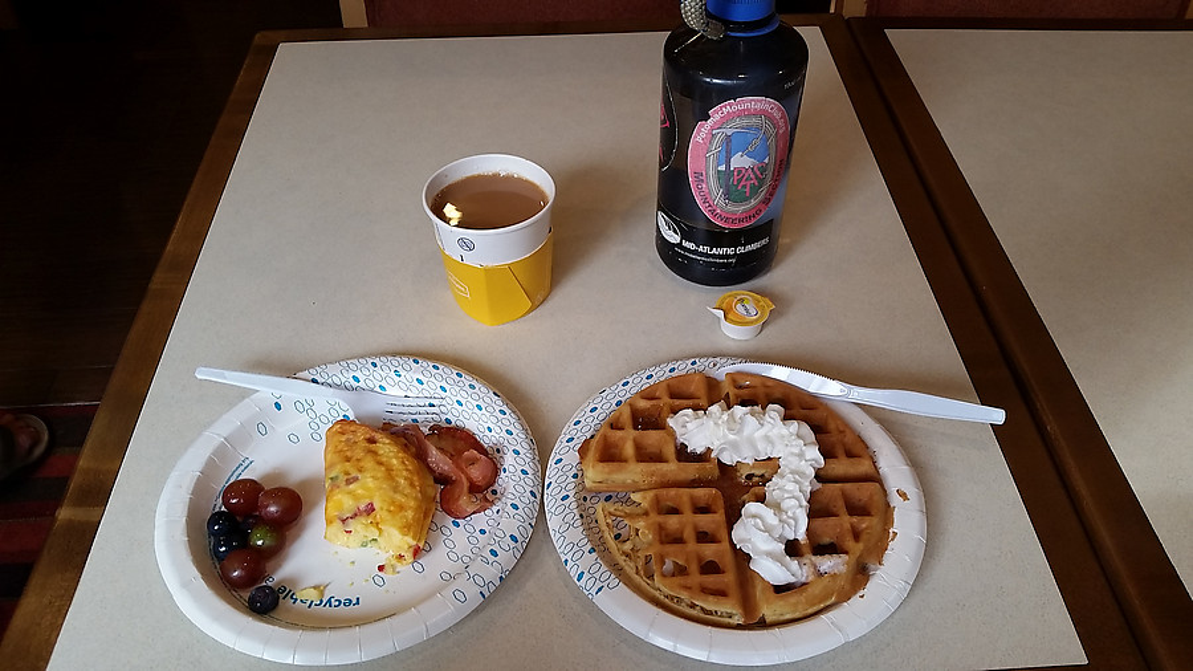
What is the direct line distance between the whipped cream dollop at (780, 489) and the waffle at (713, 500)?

Approximately 3.7 cm

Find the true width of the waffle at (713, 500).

Approximately 17.1 cm

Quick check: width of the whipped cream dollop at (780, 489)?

Approximately 6.2 cm

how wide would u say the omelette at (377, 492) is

Approximately 6.3 cm

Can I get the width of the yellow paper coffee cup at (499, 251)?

Approximately 7.0 cm

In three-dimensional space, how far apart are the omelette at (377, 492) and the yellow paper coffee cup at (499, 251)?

Approximately 17.2 cm

